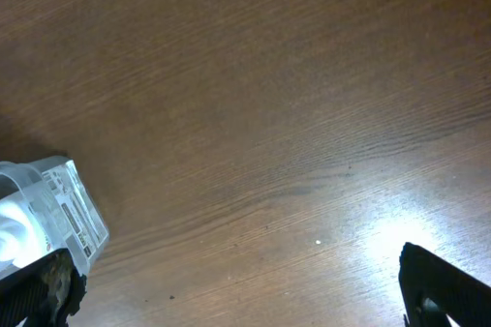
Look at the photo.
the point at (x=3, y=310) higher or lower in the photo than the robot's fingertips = lower
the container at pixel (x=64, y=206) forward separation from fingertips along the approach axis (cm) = 17
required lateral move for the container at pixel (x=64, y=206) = left
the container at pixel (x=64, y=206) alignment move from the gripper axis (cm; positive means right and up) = (-15, -9)
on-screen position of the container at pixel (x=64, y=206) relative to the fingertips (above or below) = above
